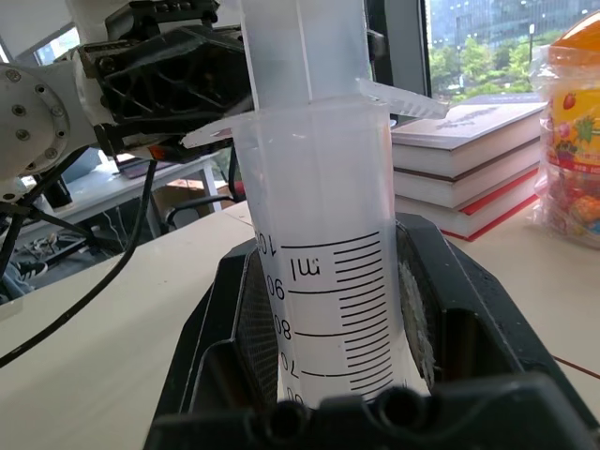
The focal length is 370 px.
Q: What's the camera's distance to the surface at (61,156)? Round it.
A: Roughly 21cm.
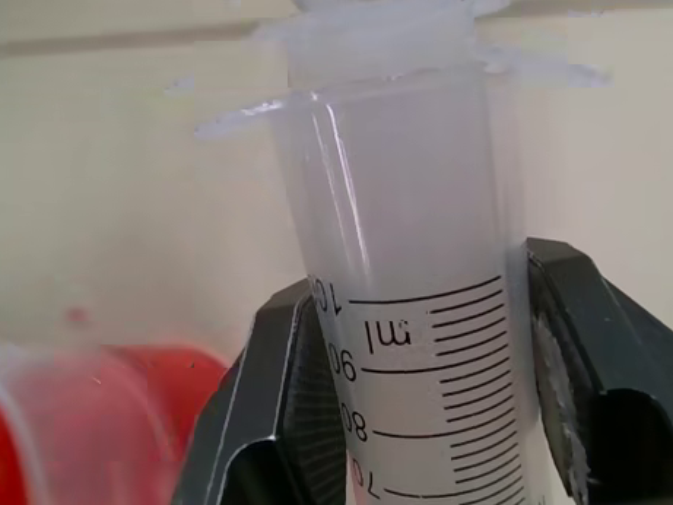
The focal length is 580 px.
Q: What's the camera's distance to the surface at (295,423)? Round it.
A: Roughly 6cm.
